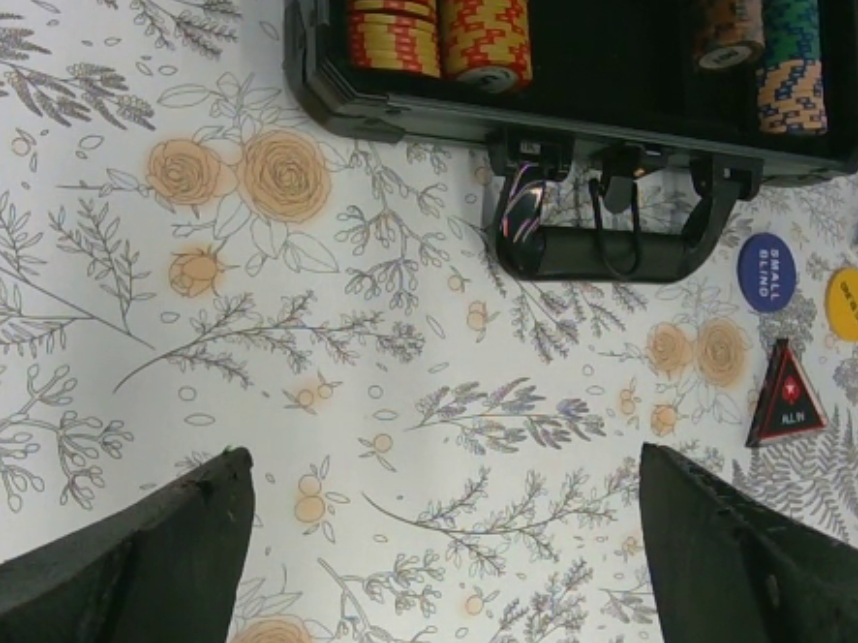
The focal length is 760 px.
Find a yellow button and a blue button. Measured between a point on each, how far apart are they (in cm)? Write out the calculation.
Yellow button: pixel (853, 297), depth ≈ 49.2 cm
Blue button: pixel (766, 260), depth ≈ 45.1 cm
Difference across the image ≈ 7.6 cm
Depth difference = 49.2 - 45.1 = 4.1 cm
Straight-line distance = sqrt(difference across the image^2 + depth difference^2) = sqrt(7.6^2 + 4.1^2) = 8.6 cm
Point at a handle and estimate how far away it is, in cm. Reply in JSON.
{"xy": [547, 254], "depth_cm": 35.5}
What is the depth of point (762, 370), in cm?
45.0
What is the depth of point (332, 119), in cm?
30.4
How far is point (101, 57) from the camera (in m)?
0.28
